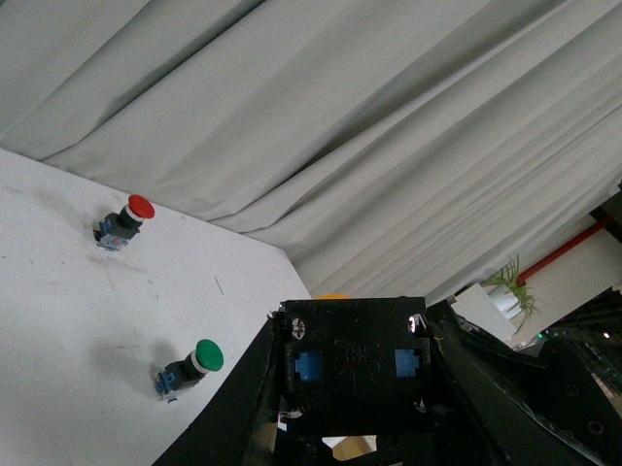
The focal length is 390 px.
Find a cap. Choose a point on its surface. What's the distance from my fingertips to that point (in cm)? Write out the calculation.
Where the fingertips would meet: pixel (345, 320), depth ≈ 10.2 cm
Cap: pixel (210, 358), depth ≈ 42.3 cm
Ahead = object depth - fingertip depth = 42.3 - 10.2 = 32.1 cm
Right of the fingertips ≈ -12.0 cm
Down from the fingertips ≈ 11.0 cm
Total distance = √(ahead² + right² + down²) = √(32.1² + (-12.0)² + 11.0²) = 36.0 cm
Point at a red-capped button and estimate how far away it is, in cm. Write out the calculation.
Position in the image: (141, 206)
Opposite edges: (128, 200), (153, 213)
Apparent size = √((153 - 128)² + (213 - 200)²) = 28 px
Physical size ≈ 3.4 cm
Distance = focal length · physical size / apparent size = 390 · 3.4 / 28 = 47.4 cm
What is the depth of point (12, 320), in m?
0.343
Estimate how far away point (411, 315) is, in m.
0.087
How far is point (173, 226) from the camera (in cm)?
67.5
